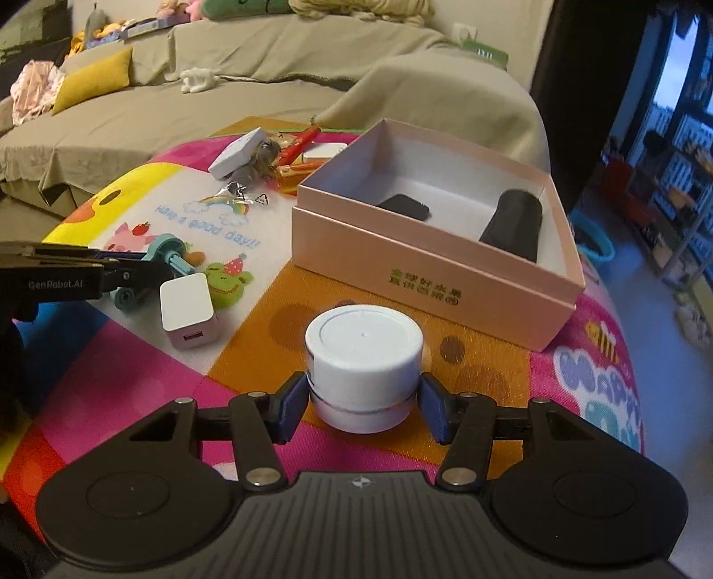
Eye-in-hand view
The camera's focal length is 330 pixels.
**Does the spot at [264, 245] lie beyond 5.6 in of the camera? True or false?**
true

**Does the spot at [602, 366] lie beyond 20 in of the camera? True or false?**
false

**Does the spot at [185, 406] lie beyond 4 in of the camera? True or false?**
false

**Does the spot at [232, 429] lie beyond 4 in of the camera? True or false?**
false

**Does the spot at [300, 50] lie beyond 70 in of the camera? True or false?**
false

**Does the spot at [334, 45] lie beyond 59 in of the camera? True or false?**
false

